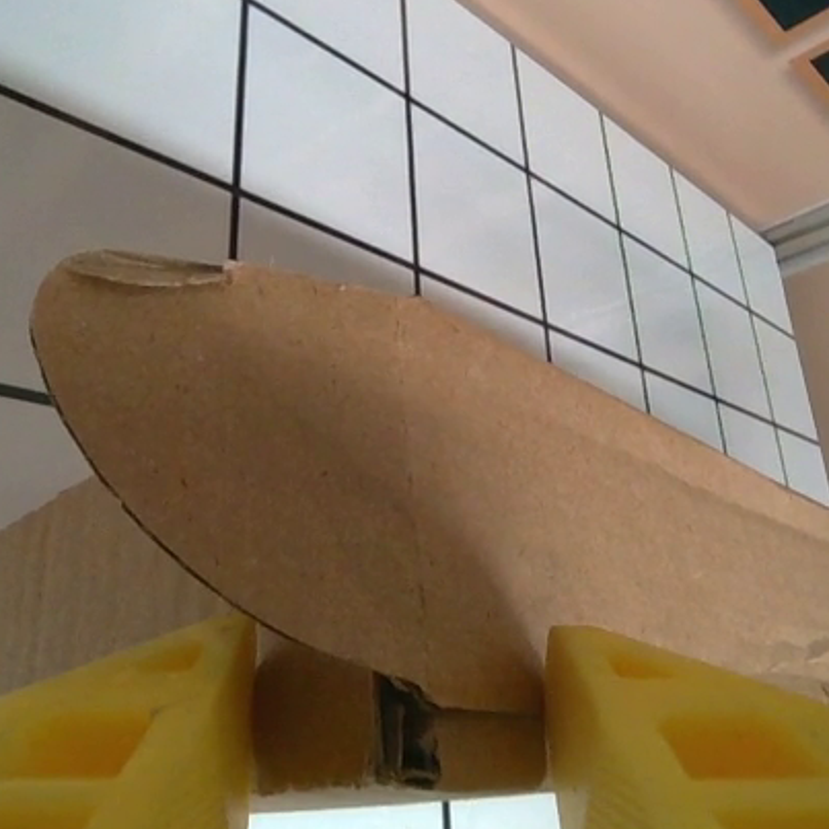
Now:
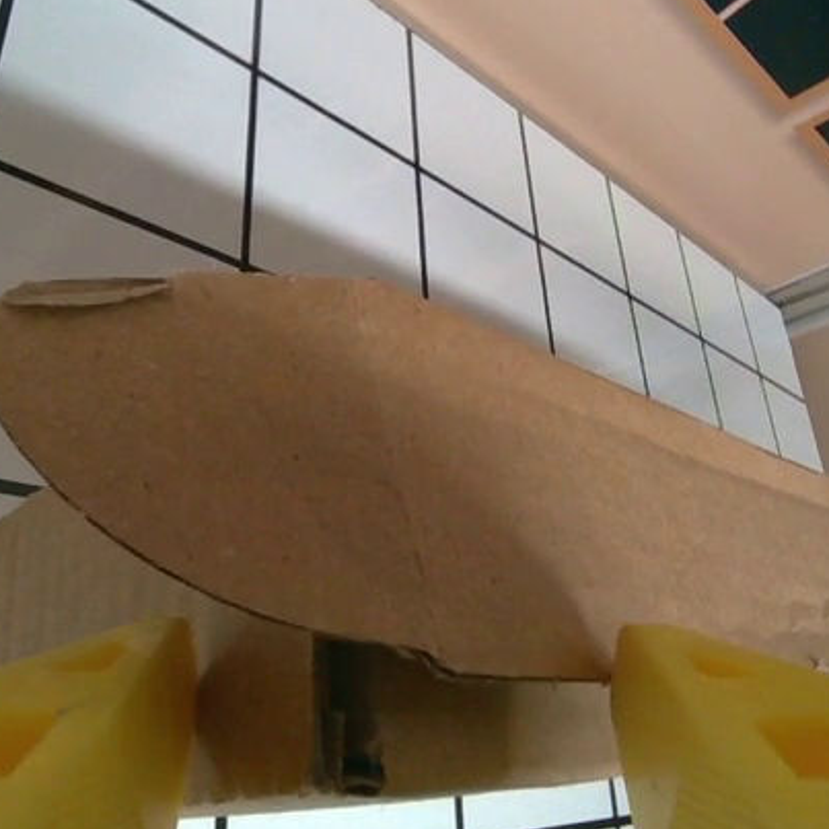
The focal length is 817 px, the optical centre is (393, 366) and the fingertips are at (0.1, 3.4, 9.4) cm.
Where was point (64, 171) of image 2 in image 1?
[57, 94]
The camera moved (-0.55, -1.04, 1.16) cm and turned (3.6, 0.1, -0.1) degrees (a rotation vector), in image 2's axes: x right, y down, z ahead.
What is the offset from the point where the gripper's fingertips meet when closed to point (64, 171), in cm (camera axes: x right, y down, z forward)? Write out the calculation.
In image 1: (57, 94)
Lens distortion: small
Corrected for the turn = (57, 94) rotated by (-3.6, -0.1, 0.1) degrees = (62, 149)
Parallax in y = 149 - 171 = -22 px
Pixels from centre = 149 - 366 = -217 px
Depth = (focal length * move down - pixels from centre * move ahead) / parallax = (817 * (-1.04) - (-217) * 1.16) / (-22) = (-849.68 - (-251.72)) / (-22) = -597.96 / (-22) = 27.2 cm
Right of the camera = (x - centre x) * depth / focal length = (64 - 393) * 27.2 / 817 = -11.0 cm
Down from the camera = (y - centre y) * depth / focal length = (171 - 366) * 27.2 / 817 = -6.5 cm
From the fingertips = (right, down, depth) - fingertips = (-11.0, -6.5, 27.2) - (0.1, 3.4, 9.4) = (-11.1, -9.9, 17.8) cm
Is that point where the fingertips would close? no
